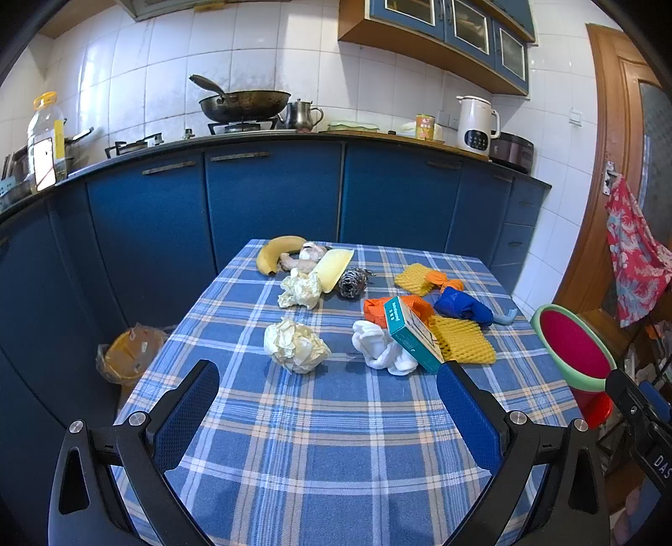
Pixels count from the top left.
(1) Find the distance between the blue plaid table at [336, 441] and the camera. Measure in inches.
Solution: 7.9
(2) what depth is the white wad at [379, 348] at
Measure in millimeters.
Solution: 261
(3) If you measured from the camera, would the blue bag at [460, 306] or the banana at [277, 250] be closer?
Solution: blue bag
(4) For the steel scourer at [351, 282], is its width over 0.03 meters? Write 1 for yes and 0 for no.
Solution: 1
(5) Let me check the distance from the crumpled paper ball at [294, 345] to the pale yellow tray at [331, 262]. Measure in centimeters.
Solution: 20.6
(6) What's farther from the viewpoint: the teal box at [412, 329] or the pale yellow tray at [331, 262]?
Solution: pale yellow tray
